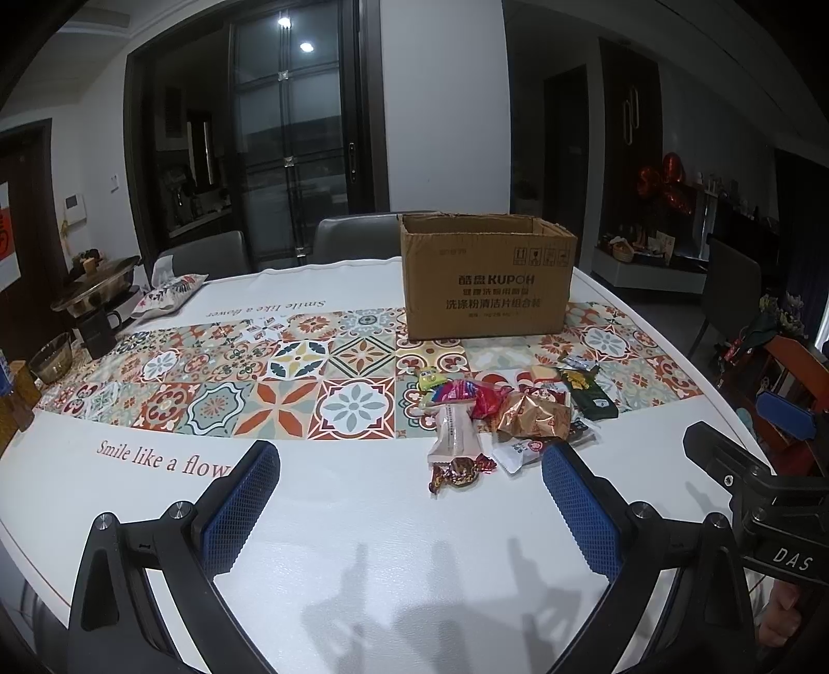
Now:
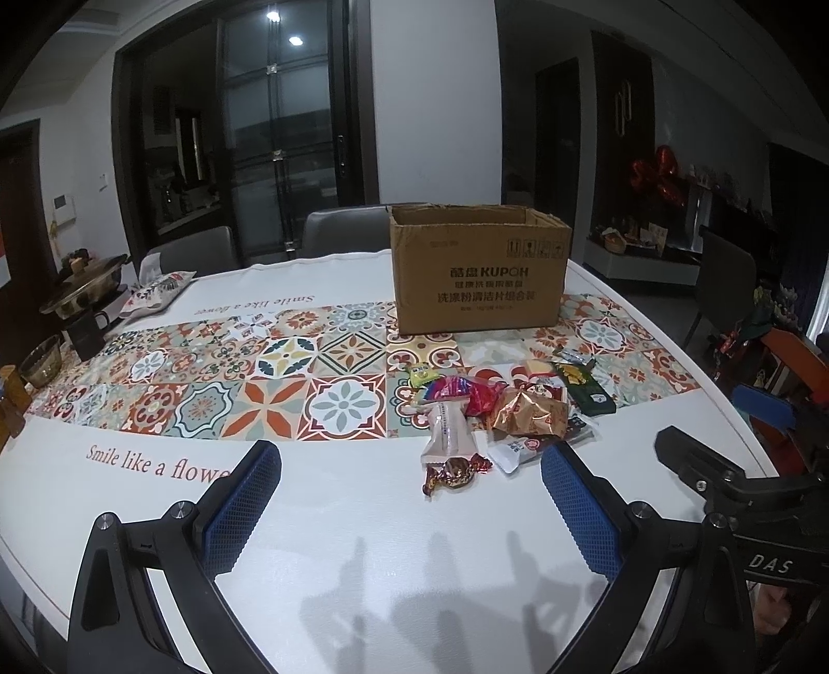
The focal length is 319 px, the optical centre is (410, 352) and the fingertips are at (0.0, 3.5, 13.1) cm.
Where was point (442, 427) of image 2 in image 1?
[448, 429]
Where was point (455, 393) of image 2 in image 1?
[462, 396]
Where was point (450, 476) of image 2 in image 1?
[455, 475]
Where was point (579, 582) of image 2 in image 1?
[580, 588]
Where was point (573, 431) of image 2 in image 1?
[576, 434]
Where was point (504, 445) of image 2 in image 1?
[509, 446]
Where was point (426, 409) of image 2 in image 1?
[433, 411]
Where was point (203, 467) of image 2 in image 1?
[215, 463]
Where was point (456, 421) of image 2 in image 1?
[462, 423]
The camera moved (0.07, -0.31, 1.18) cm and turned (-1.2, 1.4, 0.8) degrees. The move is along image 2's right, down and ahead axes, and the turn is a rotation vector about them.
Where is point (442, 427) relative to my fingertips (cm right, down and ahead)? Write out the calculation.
In image 1: (448, 429)
Lens distortion: small
Corrected for the turn = (448, 429) rotated by (1.2, -1.4, -0.8) degrees = (441, 421)
Disparity in y = 421 − 427 = -6 px, too small to triangulate
Depth ≈ 26.9 cm
Right of the camera ≈ 2.7 cm
Down from the camera ≈ 6.5 cm
Offset = (right, down, depth) − fingertips = (2.7, 6.5, 26.9) − (0.0, 3.5, 13.1) = (2.7, 3.0, 13.8) cm
Would closing now pinch that exact spot? no
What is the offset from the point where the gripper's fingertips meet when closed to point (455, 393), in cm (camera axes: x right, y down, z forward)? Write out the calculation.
In image 1: (462, 396)
Lens distortion: small
Corrected for the turn = (462, 396) rotated by (1.2, -1.4, -0.8) degrees = (454, 388)
Disparity in y = 388 − 393 = -5 px, too small to triangulate
Depth ≈ 30.3 cm
Right of the camera = (x − centre x) × depth ÷ focal length = (455 − 410) × 30.3 ÷ 319 = 4.3 cm
Down from the camera = (y − centre y) × depth ÷ focal length = (393 − 352) × 30.3 ÷ 319 = 3.9 cm
Offset = (right, down, depth) − fingertips = (4.3, 3.9, 30.3) − (0.0, 3.5, 13.1) = (4.3, 0.4, 17.2) cm
Would closing now pinch that exact spot? no
